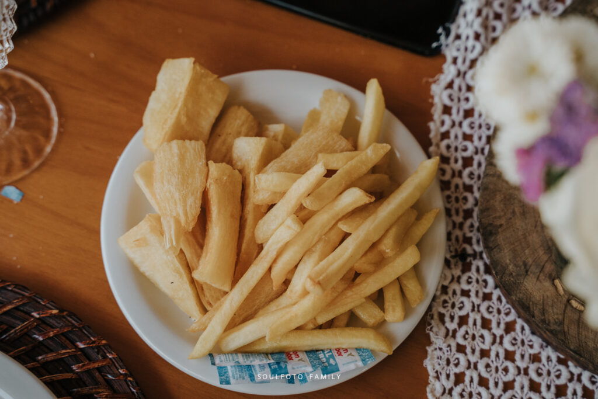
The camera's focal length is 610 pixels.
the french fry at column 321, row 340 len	0.089 m
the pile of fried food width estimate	0.187 m
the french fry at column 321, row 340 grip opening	0.011 m
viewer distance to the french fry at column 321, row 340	0.358 m
